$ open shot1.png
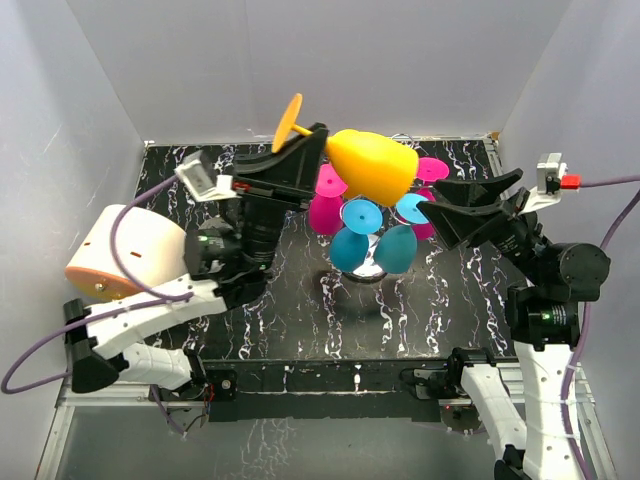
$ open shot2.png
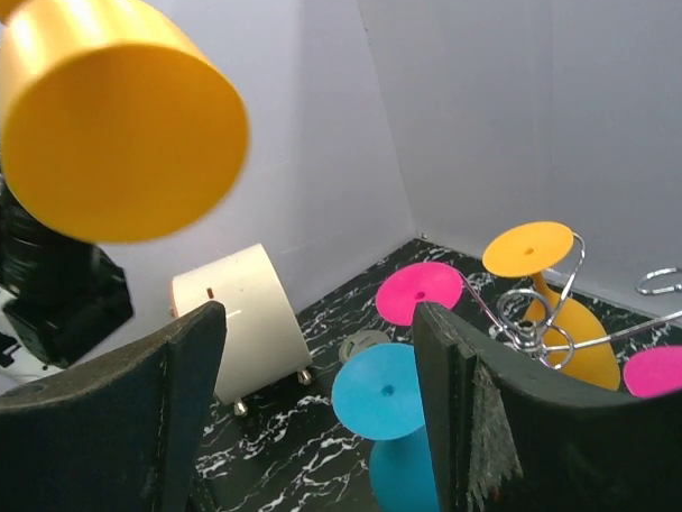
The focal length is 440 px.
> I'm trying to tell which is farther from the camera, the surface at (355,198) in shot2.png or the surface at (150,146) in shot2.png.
The surface at (355,198) in shot2.png.
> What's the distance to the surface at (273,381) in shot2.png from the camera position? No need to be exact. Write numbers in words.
Seventy-seven centimetres.
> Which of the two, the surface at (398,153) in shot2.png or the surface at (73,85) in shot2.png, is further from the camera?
The surface at (398,153) in shot2.png.
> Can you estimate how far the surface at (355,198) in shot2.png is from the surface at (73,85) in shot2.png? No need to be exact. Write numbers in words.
Ninety-four centimetres.
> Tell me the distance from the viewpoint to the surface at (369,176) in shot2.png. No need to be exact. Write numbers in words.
One hundred seven centimetres.
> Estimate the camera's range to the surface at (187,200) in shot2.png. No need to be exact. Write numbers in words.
Seventeen centimetres.
